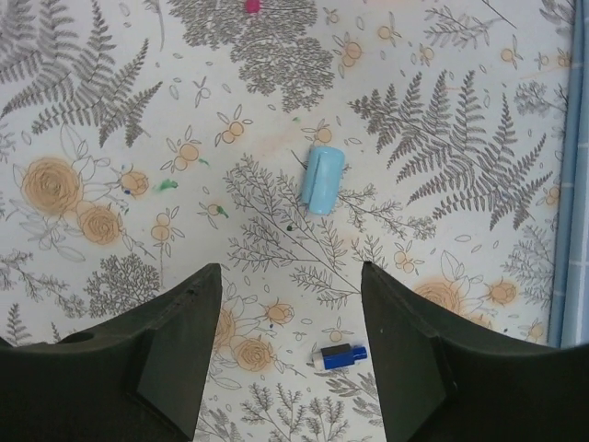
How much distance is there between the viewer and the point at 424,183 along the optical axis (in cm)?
26.0

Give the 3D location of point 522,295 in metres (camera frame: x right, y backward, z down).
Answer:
(0.176, -0.277, 0.054)

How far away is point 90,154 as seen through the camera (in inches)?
9.70

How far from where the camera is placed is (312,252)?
26.4cm

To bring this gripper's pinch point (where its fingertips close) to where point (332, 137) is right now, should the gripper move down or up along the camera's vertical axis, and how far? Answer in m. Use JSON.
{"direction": "up", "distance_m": 0.080}

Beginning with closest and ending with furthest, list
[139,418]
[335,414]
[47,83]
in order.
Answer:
[139,418], [47,83], [335,414]

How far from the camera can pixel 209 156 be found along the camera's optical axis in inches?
9.85

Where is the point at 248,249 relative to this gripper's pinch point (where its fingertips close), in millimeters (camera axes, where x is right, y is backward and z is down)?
(-32, -112, -2)

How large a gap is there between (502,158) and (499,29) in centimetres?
8.9

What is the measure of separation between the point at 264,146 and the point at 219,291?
13.1 cm

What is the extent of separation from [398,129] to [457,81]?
5.2cm

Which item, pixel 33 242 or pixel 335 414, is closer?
pixel 33 242

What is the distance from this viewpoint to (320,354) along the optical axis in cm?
27.3

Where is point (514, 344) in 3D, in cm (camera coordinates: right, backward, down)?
(4.3, -7.0, 2.4)

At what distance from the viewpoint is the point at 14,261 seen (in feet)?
0.84

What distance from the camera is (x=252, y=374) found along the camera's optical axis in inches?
10.91

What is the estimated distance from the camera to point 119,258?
0.26 metres

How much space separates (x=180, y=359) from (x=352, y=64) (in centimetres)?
21.9

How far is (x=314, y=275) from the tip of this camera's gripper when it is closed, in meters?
0.12

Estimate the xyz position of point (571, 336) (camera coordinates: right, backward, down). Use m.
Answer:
(0.203, -0.261, 0.082)

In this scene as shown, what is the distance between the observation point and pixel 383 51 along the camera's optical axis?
0.803ft

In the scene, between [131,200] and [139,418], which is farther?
[131,200]

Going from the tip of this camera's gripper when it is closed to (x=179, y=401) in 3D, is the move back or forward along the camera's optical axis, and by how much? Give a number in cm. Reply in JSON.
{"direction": "back", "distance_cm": 5.4}

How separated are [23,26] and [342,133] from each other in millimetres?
220

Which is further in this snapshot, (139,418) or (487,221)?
(487,221)

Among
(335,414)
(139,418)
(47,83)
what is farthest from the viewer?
(335,414)

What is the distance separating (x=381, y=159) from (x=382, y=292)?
0.533ft
